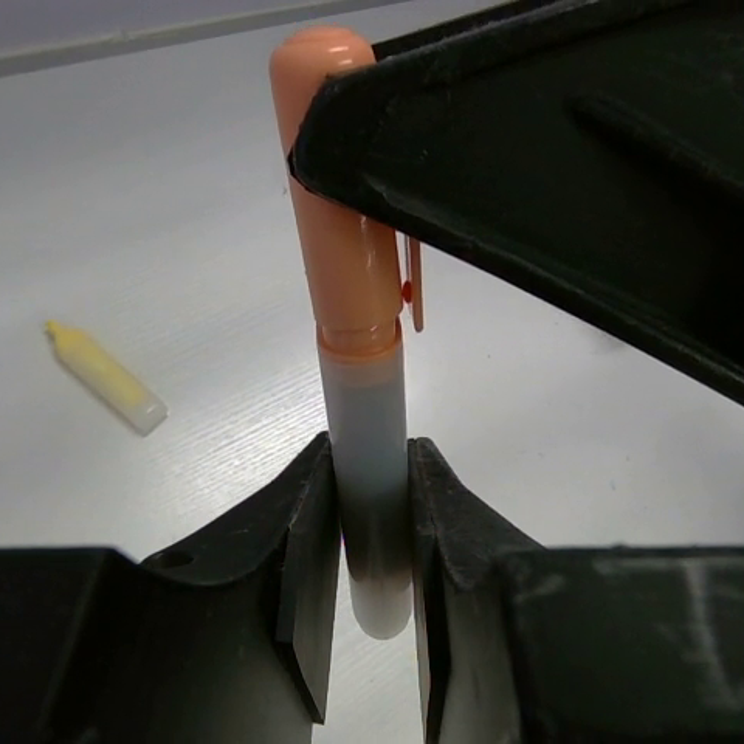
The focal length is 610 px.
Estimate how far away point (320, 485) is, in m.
0.105
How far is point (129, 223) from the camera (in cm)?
46.8
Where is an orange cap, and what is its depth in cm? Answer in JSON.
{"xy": [349, 248], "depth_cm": 8.9}
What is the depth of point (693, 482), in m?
0.513
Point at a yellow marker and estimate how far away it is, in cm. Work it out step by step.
Position in the image: (104, 375)
Edges: (46, 323), (158, 424)
Size in pixels = sqrt((158 - 46)^2 + (424 - 323)^2) = 151 px
Actual size ≈ 10.3 cm
Depth = focal length * actual size / size in pixels = 610 * 10.3 / 151 = 41.6 cm
